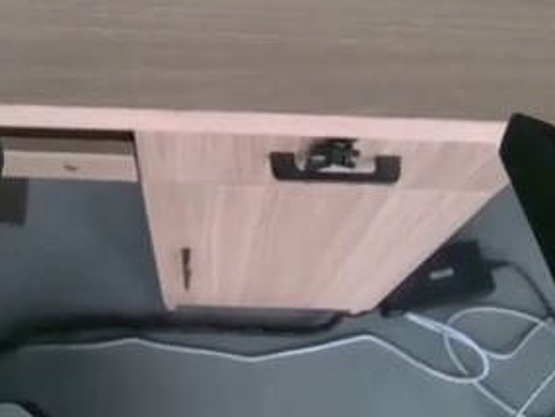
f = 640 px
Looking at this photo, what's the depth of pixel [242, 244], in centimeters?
71.3 centimeters
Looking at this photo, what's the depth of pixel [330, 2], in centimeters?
46.5 centimeters
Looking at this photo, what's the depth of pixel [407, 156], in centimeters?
51.5 centimeters
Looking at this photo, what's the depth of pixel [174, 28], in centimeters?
43.6 centimeters
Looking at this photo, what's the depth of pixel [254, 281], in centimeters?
86.4 centimeters
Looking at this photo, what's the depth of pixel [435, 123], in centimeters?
44.8 centimeters
